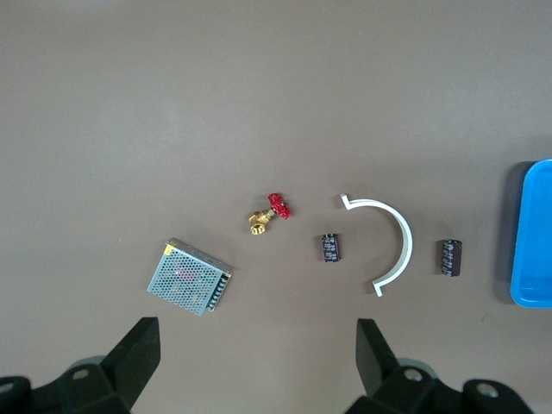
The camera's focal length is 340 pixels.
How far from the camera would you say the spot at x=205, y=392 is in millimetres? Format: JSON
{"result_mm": 675}
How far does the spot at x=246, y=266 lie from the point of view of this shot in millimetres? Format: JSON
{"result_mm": 628}
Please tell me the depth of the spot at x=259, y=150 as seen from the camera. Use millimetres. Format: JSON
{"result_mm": 591}
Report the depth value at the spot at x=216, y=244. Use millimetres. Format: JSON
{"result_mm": 622}
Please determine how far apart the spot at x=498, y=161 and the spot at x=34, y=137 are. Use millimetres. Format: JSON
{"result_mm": 827}
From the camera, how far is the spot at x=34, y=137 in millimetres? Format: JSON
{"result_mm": 597}
